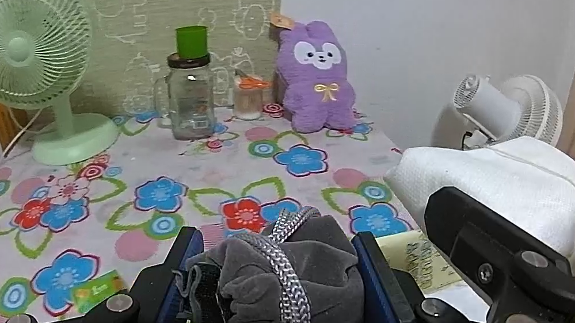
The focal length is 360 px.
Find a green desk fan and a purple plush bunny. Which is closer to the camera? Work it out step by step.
Green desk fan: at (31, 48), depth ≈ 39.0 cm
Purple plush bunny: at (319, 77), depth ≈ 63.1 cm
Depths: 39.0 < 63.1
Closer to the camera: green desk fan
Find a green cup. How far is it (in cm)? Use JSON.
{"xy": [191, 41], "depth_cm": 53.9}
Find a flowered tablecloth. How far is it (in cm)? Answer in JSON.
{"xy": [155, 197], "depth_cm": 46.0}
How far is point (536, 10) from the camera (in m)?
0.794
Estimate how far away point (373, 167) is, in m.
0.544
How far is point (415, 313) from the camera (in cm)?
6.9
